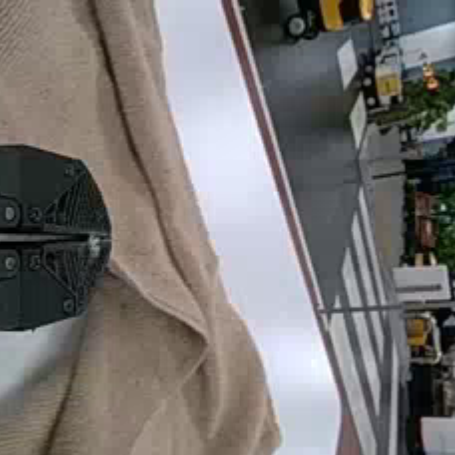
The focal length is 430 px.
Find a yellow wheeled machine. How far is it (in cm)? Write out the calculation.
Pixel: (324, 20)
Edges: (286, 19), (368, 19)
Span in the image = 368 - 286 = 82 px
Real span: about 70.0 cm
Depth = focal length * real span / span in the image = 430 * 70.0 / 82 = 367.1 cm
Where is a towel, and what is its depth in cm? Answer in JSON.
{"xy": [150, 406], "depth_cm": 28.1}
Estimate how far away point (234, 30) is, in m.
2.760
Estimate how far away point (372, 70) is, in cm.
881.3
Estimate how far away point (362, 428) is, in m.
4.718
